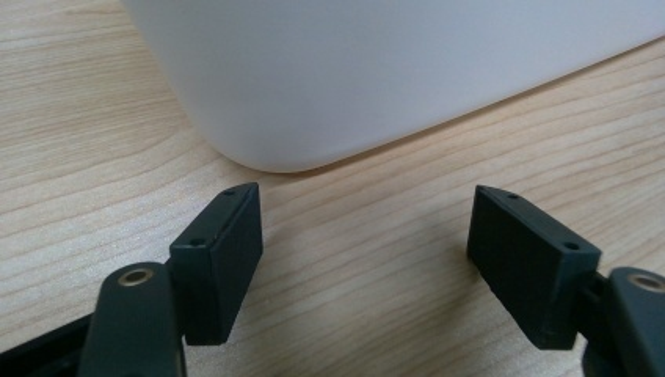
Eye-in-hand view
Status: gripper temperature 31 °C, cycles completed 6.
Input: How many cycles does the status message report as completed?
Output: The status message reports 6 completed cycles.
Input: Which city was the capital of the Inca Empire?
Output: The capital of the Inca Empire was Cusco.
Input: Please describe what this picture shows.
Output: The picture shows the two black fingers of an open gripper above a light wood-grain surface, with the rounded corner of a smooth, pale object in front of them.
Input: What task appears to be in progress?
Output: Possibly approaching the pale object
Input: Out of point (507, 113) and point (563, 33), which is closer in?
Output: Point (563, 33)
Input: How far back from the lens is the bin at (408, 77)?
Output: Approx. 0.092 m
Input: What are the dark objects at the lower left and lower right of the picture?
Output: They are the two fingers of a gripper.
